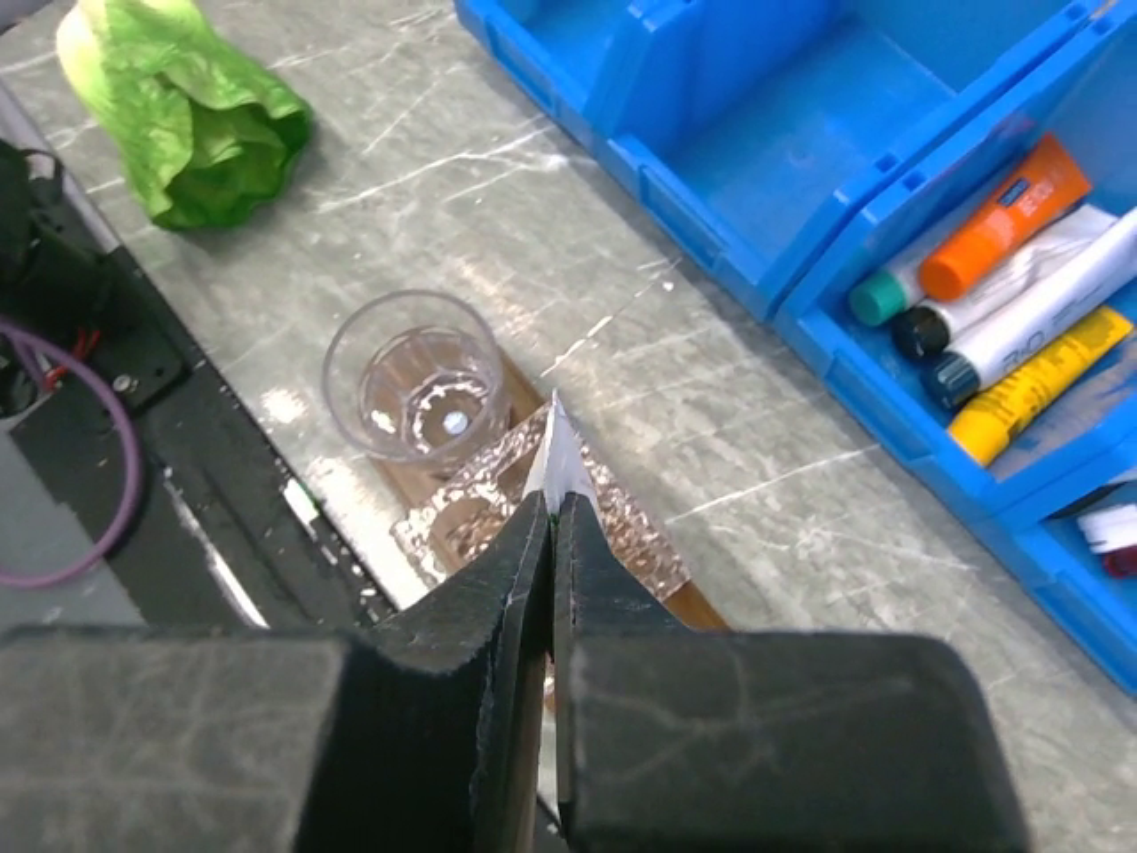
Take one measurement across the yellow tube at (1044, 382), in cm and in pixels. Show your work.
True span ≈ 2.6 cm
Edges: (1025, 362), (1057, 396)
Span in the image = √((1057 − 1025)² + (396 − 362)²) = 47 px
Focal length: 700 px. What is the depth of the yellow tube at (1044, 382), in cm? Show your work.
Depth = focal length × true span ÷ span in the image = 700 × 2.6 ÷ 47 = 38.7 cm
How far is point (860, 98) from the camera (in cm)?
47.3
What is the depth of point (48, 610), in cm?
41.8
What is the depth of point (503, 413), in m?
0.38
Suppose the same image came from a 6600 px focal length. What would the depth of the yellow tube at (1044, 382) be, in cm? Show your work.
Depth = focal length × true span ÷ span in the image = 6600 × 2.6 ÷ 47 = 365.1 cm
